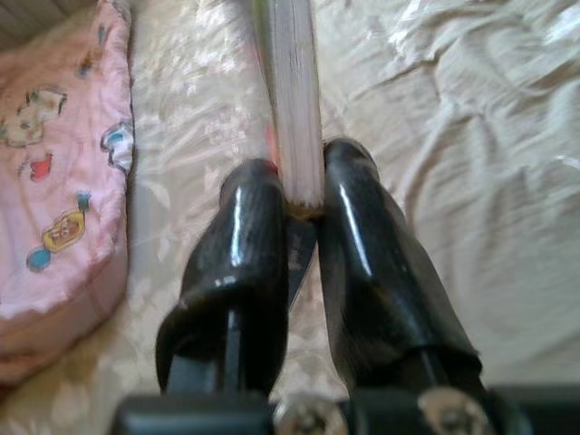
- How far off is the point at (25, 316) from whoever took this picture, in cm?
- 41.5cm
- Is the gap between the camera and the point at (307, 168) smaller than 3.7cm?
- No
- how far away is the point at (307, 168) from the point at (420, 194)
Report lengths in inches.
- 14.4in
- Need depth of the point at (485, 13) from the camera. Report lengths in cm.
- 52.8cm
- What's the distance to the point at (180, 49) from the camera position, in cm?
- 79.6cm
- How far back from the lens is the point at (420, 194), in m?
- 0.411m
